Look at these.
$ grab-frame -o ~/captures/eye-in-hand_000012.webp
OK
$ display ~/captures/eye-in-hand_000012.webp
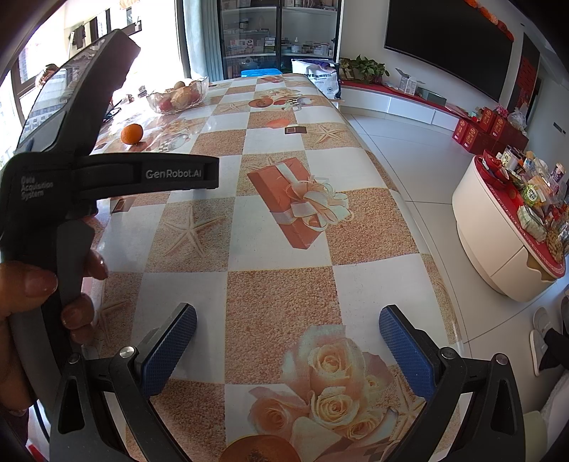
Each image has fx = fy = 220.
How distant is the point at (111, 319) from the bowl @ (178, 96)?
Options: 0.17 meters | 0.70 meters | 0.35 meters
0.35 meters
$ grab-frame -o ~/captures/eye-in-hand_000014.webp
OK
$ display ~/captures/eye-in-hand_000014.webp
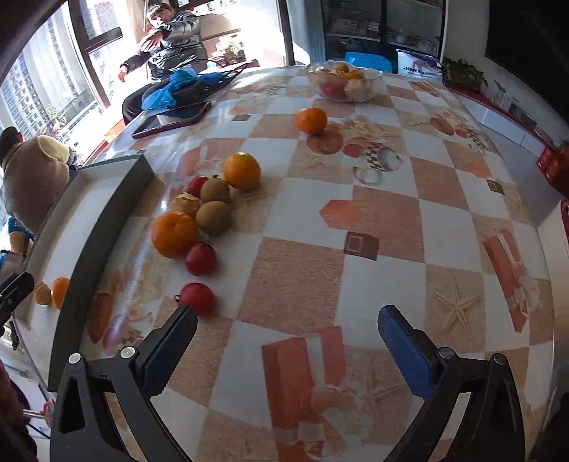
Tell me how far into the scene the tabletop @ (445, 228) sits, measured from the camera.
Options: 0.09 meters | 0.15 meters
0.15 meters
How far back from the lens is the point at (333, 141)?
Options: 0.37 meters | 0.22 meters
0.22 meters
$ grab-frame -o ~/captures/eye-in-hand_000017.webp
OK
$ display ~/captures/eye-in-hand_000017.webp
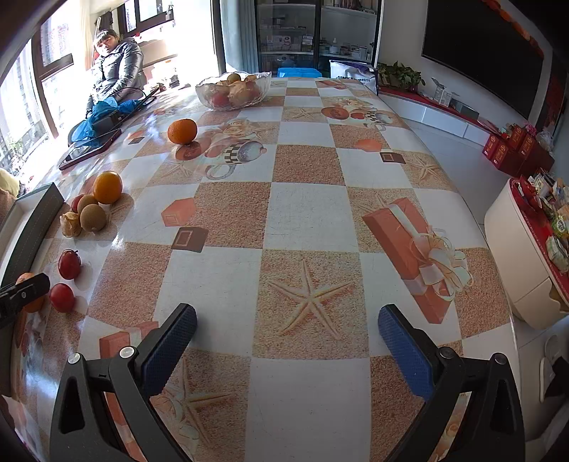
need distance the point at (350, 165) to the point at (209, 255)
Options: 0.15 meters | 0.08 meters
0.15 meters
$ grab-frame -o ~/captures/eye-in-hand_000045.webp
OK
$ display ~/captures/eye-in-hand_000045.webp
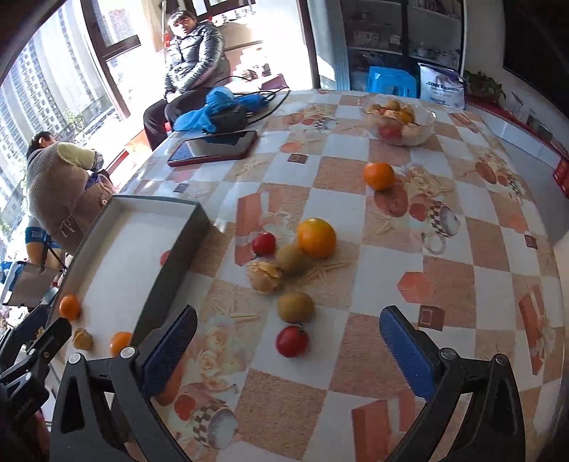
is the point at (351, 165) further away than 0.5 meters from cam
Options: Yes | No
No
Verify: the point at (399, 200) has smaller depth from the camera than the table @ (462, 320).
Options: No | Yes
No
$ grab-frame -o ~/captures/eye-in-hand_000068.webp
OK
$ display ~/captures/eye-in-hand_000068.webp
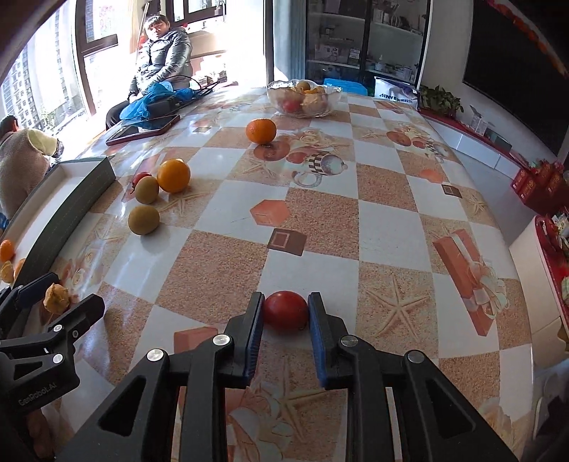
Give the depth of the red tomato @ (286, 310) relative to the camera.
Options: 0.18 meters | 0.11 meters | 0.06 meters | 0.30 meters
0.11 meters
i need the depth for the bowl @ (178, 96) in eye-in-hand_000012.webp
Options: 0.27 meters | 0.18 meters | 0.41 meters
0.27 meters
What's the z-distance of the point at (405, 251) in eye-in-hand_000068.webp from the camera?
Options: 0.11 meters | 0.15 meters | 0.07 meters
0.15 meters
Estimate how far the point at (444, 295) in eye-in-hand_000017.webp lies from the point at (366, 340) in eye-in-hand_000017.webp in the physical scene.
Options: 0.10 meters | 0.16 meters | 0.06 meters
0.06 meters
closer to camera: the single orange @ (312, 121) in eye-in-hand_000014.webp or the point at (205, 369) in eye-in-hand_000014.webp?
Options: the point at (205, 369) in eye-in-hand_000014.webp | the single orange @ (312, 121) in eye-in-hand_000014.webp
the point at (205, 369) in eye-in-hand_000014.webp
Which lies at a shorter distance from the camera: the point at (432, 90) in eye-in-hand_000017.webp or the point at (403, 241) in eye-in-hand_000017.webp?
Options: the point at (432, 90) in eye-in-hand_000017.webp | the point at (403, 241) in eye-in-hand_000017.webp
the point at (403, 241) in eye-in-hand_000017.webp
